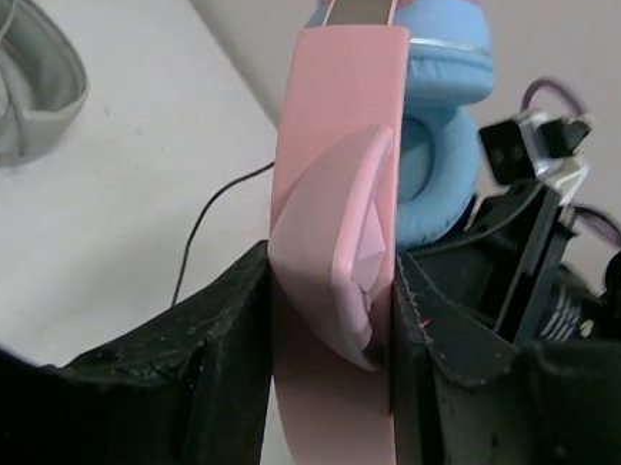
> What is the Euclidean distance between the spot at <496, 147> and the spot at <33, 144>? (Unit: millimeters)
333 mm
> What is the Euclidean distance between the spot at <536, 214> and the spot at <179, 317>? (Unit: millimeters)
217 mm
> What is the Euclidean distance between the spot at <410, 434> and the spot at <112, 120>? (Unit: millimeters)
539 mm
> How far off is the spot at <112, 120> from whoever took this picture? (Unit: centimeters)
56.0 cm
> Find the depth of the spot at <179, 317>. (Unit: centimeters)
9.7 cm
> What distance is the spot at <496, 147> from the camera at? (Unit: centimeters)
33.3 cm
